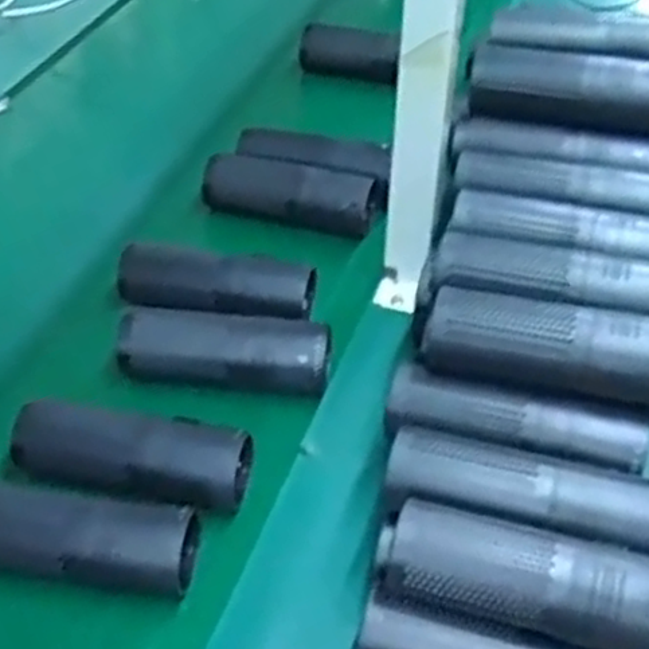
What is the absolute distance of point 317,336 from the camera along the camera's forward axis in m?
0.720

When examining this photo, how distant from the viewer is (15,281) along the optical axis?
1103 millimetres

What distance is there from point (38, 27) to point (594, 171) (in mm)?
765

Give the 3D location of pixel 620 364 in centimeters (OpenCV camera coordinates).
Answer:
(17.5, 2.4, 55.5)

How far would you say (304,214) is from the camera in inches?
35.63

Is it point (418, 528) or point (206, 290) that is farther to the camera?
point (206, 290)

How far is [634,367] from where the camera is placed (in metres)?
0.552

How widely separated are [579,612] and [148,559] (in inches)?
10.31

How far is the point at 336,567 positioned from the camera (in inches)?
24.55

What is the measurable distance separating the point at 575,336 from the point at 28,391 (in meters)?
0.727

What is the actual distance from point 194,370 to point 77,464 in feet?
0.420

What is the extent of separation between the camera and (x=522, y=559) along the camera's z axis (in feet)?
1.646

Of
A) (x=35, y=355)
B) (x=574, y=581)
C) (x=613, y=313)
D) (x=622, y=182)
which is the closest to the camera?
(x=574, y=581)

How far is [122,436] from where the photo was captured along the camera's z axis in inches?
25.10

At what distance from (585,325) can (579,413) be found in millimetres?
54

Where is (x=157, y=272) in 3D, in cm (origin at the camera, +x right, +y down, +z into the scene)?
(-14.2, -4.5, 79.9)

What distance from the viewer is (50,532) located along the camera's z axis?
592mm

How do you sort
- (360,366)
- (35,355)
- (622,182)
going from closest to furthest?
(622,182) < (360,366) < (35,355)

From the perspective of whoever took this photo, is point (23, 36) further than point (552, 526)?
Yes

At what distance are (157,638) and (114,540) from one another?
70mm

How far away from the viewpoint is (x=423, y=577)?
20.22 inches

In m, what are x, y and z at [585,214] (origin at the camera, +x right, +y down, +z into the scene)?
(0.182, -0.077, 0.657)

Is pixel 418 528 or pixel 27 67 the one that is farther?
pixel 27 67
